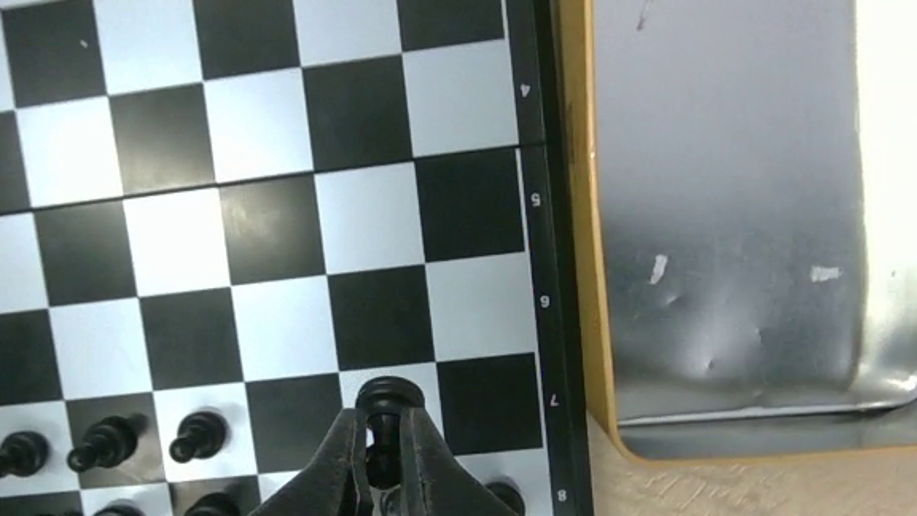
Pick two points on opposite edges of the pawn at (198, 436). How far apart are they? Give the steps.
Actual span ≈ 2.0 cm
Opposite edges: (175, 460), (219, 416)
Apparent span = √((219 − 175)² + (460 − 416)²) = 62 px
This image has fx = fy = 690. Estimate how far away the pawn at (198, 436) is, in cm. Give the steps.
Distance = focal length × actual span / apparent span = 690 × 2.0 / 62 = 22.3 cm
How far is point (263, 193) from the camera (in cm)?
22.0
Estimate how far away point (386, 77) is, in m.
0.213
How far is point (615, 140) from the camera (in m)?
0.222
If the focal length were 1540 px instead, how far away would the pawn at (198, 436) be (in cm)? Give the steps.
Distance = focal length × actual span / apparent span = 1540 × 2.0 / 62 = 49.7 cm
